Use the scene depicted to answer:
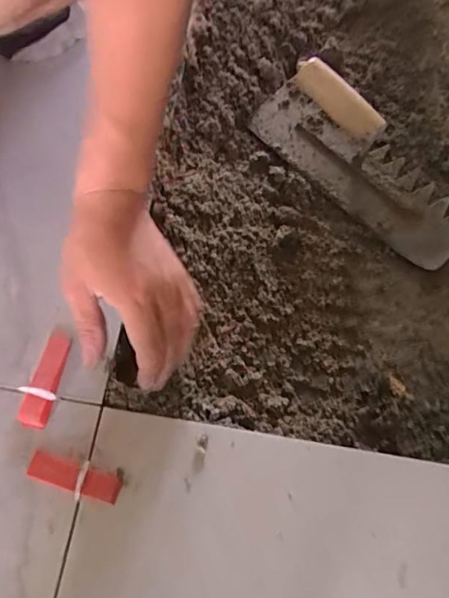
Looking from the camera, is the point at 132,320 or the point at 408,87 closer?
the point at 132,320

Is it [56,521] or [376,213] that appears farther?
[376,213]

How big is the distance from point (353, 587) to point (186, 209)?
14.31 inches

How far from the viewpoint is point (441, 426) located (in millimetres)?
489

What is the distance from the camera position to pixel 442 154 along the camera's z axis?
2.053 ft

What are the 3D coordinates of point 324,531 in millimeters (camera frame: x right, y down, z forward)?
(76, 179, 371)

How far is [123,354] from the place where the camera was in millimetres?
438

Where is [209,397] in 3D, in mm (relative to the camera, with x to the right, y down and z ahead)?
(-13, 88, 434)

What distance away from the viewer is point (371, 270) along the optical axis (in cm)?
55.9

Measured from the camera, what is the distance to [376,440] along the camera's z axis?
47.5 centimetres

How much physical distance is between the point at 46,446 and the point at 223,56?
0.48 metres

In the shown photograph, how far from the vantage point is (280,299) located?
52.6 cm

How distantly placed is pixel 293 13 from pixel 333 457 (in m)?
0.57

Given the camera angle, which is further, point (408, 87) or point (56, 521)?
point (408, 87)

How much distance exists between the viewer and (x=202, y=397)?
0.43 meters

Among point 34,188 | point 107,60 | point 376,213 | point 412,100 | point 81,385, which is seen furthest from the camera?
point 412,100

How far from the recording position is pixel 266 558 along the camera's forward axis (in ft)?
1.19

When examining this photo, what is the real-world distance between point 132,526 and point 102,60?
338 mm

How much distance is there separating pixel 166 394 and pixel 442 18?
66.3cm

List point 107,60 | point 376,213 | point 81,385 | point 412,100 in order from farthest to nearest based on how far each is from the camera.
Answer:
point 412,100 → point 376,213 → point 81,385 → point 107,60

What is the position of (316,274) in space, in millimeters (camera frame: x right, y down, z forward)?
(101, -26, 556)

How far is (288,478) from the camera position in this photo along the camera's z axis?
38.7 cm

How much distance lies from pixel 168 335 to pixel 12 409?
151 millimetres
